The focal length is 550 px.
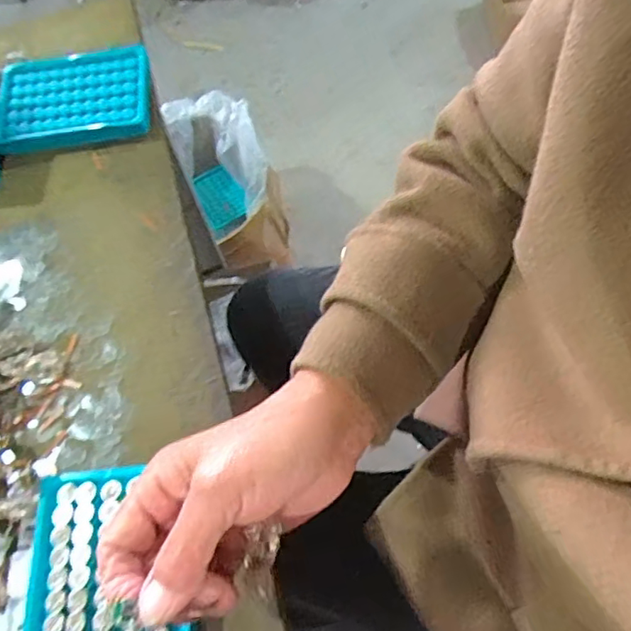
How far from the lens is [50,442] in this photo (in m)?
0.367

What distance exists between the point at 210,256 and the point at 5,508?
578mm

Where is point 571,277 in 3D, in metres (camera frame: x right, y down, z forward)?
(0.101, -0.015, 0.218)

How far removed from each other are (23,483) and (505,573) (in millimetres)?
305

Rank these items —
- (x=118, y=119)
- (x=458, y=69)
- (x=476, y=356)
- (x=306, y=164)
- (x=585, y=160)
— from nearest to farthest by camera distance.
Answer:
1. (x=585, y=160)
2. (x=476, y=356)
3. (x=118, y=119)
4. (x=306, y=164)
5. (x=458, y=69)

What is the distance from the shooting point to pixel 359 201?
1354 millimetres

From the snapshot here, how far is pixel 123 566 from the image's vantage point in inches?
9.45

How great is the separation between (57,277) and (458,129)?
310mm

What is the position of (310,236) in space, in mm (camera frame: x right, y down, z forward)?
(-12, -188, 1317)

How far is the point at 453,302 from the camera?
0.963 ft

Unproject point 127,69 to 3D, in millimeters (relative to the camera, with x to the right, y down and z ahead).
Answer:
(-168, -220, 495)

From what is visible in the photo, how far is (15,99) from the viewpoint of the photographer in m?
0.487

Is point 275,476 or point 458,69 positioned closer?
point 275,476

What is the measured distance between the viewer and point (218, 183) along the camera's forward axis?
3.540ft

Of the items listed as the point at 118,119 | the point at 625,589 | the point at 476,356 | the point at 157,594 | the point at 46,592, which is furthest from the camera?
the point at 118,119

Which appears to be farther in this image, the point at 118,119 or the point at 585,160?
the point at 118,119

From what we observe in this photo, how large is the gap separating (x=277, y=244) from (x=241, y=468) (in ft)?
2.664

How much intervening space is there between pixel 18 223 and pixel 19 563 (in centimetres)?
26.2

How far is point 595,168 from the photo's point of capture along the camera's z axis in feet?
0.655

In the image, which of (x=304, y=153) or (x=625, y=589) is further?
(x=304, y=153)

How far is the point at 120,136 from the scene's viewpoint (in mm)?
472

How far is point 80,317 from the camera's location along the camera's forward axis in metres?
0.405

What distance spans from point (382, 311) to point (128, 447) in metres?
0.200
